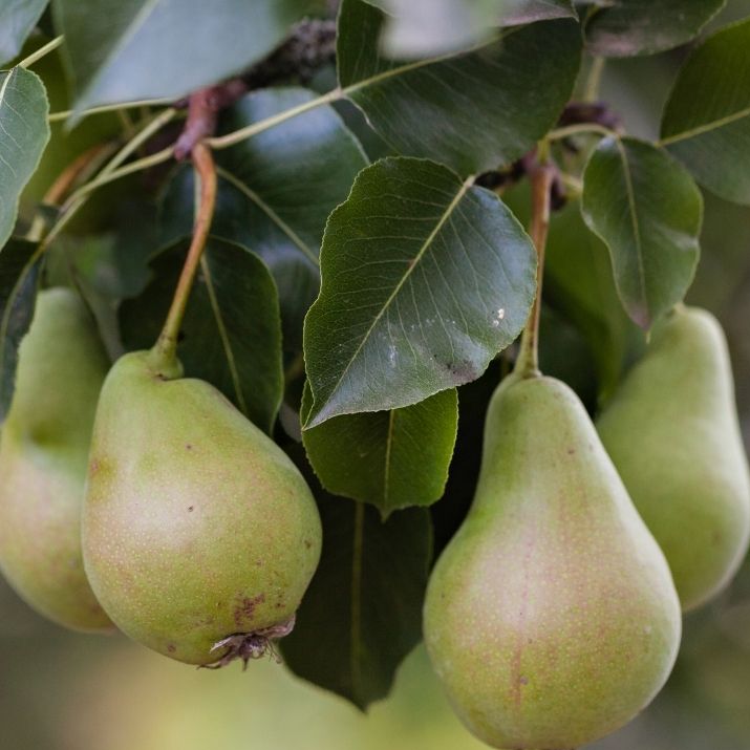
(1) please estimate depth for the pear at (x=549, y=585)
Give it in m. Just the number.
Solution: 0.469
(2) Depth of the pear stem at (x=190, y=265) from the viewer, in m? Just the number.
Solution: 0.473
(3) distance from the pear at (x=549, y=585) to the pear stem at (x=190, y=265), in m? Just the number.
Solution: 0.118
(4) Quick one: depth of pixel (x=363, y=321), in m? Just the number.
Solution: 0.444
